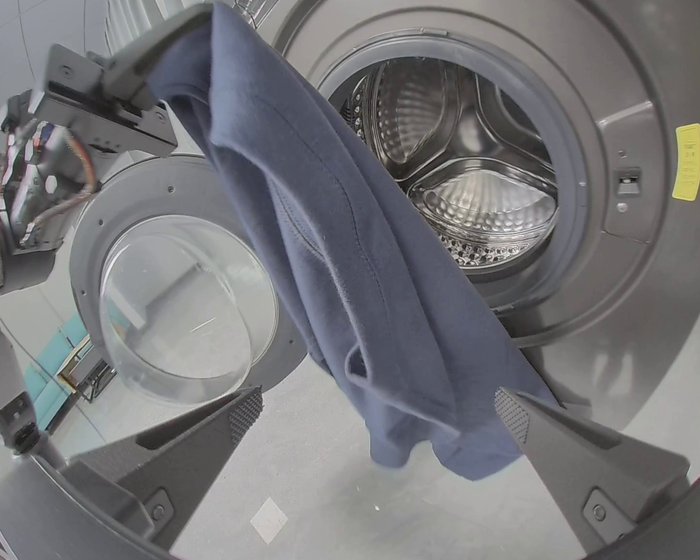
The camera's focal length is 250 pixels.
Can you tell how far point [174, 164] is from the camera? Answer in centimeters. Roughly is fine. 29 centimeters.
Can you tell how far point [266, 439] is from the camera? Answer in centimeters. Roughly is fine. 66 centimeters.
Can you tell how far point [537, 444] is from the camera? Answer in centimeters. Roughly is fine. 6 centimeters.
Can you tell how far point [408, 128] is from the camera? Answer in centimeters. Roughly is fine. 47 centimeters.
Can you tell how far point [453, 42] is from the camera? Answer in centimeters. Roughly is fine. 12 centimeters.
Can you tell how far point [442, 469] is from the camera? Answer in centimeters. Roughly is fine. 41 centimeters.
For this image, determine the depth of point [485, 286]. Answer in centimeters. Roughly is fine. 30 centimeters.
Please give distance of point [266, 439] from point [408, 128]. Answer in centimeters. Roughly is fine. 90 centimeters.
